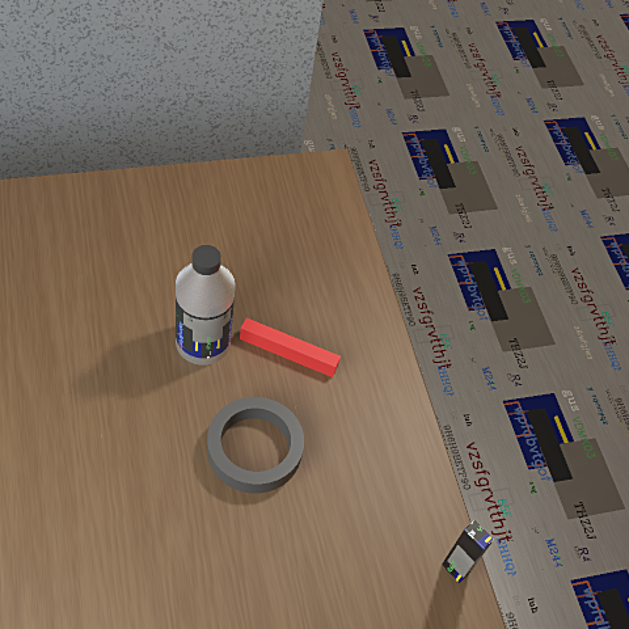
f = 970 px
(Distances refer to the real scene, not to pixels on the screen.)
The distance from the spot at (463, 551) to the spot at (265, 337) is 33.3 cm.
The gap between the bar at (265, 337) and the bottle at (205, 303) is 1.1 cm.
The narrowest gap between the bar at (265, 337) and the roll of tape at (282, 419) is 7.1 cm.
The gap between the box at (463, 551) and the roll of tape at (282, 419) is 18.2 cm.
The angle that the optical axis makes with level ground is 55 degrees.
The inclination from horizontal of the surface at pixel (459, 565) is 90 degrees.
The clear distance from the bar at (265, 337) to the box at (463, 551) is 24.3 cm.
